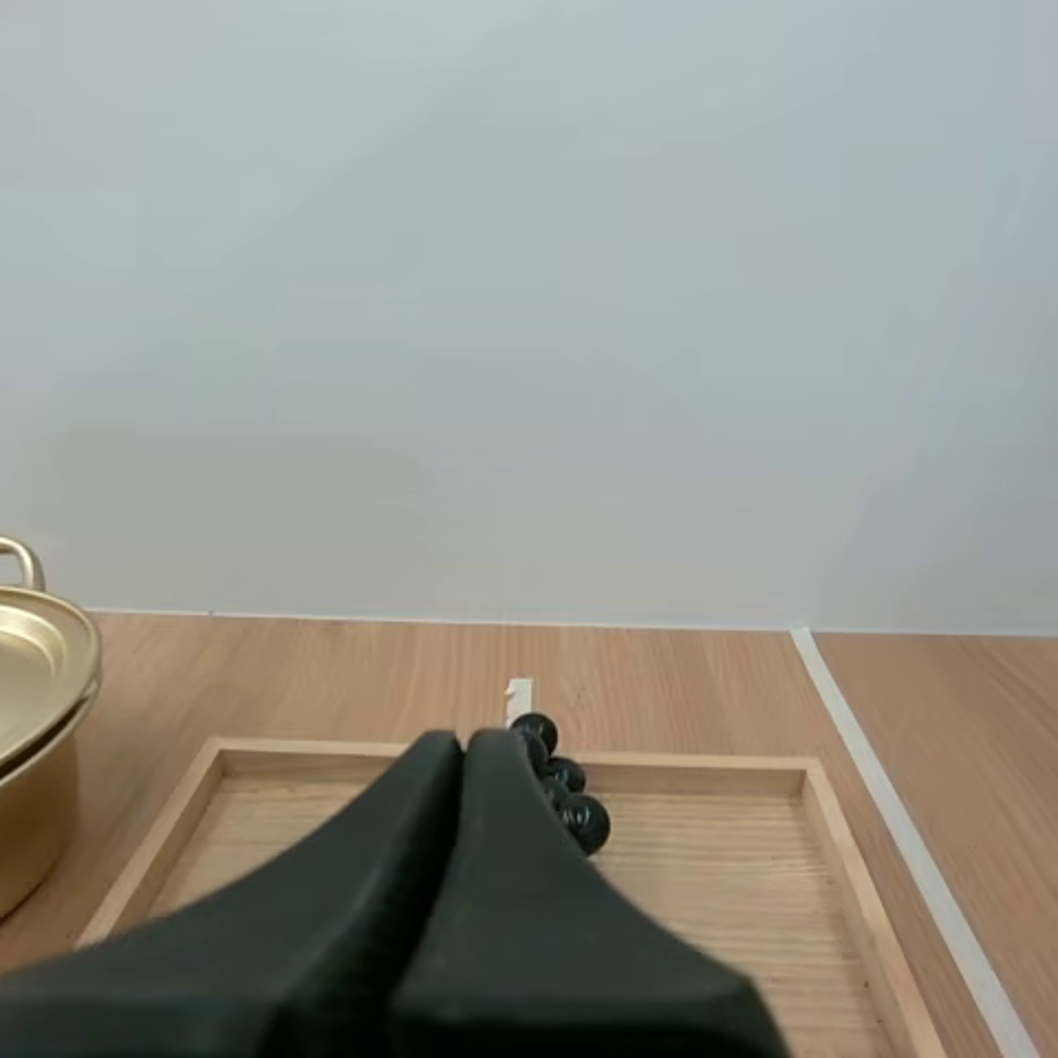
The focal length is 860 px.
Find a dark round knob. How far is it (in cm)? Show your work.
Position in the image: (587, 816)
Edge pixels: (571, 795), (602, 843)
Size in pixels = sqrt((602 - 571)**2 + (843 - 795)**2) = 57 px
Actual size ~ 1.9 cm
Depth = focal length * actual size / size in pixels = 860 * 1.9 / 57 = 28.7 cm
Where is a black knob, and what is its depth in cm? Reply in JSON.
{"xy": [563, 770], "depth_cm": 33.8}
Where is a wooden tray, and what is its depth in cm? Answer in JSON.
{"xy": [732, 849], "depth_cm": 33.2}
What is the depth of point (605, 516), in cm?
48.4
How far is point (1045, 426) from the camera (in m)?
0.464
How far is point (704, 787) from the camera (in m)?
0.359
